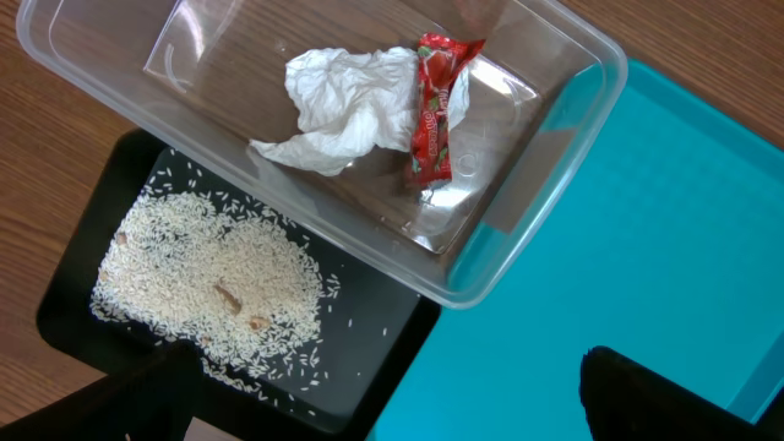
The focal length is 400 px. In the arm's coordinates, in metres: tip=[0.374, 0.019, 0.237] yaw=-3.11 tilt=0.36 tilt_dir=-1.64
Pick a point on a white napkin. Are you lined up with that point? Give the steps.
White napkin: at (352, 91)
Going straight down, the gripper lands at: (382, 250)
Offset right in the picture ~ -0.022 m
Offset up in the picture ~ 0.107 m
Picture right, in the arm's axes = (cos(yaw), sin(yaw)) = (cos(-3.11), sin(-3.11)) = (-1.000, -0.032)
Picture up, in the arm's axes = (-sin(yaw), cos(yaw)) = (0.032, -1.000)
Move = offset right * picture right + offset up * picture up = -0.022 * (-1.000, -0.032) + 0.107 * (0.032, -1.000) = (0.025, -0.106) m
Goal = tip + move = (0.374, 0.019) + (0.025, -0.106) = (0.399, -0.087) m
Distance to move = sqrt(0.025**2 + (-0.106)**2) = 0.109 m
Lined up (within 0.02 m)? 0.109 >= 0.02, so no
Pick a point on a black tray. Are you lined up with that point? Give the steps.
Black tray: at (376, 301)
Going straight down, the gripper lands at: (382, 250)
Offset right in the picture ~ -0.004 m
Offset up in the picture ~ -0.060 m
Picture right, in the arm's axes = (cos(yaw), sin(yaw)) = (cos(-3.11), sin(-3.11)) = (-1.000, -0.032)
Picture up, in the arm's axes = (-sin(yaw), cos(yaw)) = (0.032, -1.000)
Move = offset right * picture right + offset up * picture up = -0.004 * (-1.000, -0.032) + (-0.060) * (0.032, -1.000) = (0.002, 0.060) m
Goal = tip + move = (0.374, 0.019) + (0.002, 0.060) = (0.376, 0.079) m
Distance to move = sqrt(0.002**2 + 0.060**2) = 0.060 m
Lined up (within 0.02 m)? 0.060 >= 0.02, so no
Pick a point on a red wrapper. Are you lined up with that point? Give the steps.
Red wrapper: at (447, 54)
Going straight down, the gripper lands at: (382, 250)
Offset right in the picture ~ 0.048 m
Offset up in the picture ~ 0.139 m
Picture right, in the arm's axes = (cos(yaw), sin(yaw)) = (cos(-3.11), sin(-3.11)) = (-1.000, -0.032)
Picture up, in the arm's axes = (-sin(yaw), cos(yaw)) = (0.032, -1.000)
Move = offset right * picture right + offset up * picture up = 0.048 * (-1.000, -0.032) + 0.139 * (0.032, -1.000) = (-0.044, -0.141) m
Goal = tip + move = (0.374, 0.019) + (-0.044, -0.141) = (0.330, -0.122) m
Distance to move = sqrt((-0.044)**2 + (-0.141)**2) = 0.148 m
Lined up (within 0.02 m)? 0.148 >= 0.02, so no
